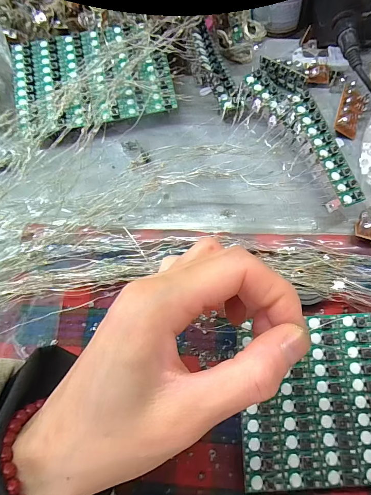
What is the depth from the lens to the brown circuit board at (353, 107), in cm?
25.8
